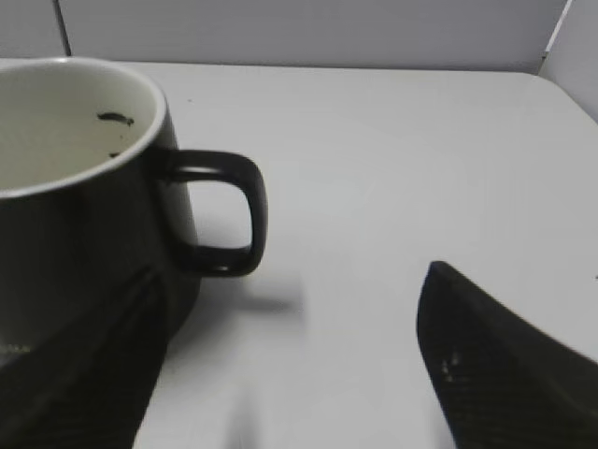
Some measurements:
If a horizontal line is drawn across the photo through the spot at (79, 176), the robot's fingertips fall below it.
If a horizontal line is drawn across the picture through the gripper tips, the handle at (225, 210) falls above it.
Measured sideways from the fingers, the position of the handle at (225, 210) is 34 mm left.
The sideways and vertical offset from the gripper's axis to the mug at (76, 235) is 59 mm left and 15 mm up.
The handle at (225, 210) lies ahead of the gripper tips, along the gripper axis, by 112 mm.
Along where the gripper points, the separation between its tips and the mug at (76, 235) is 12 mm.
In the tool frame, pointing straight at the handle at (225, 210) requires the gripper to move down.
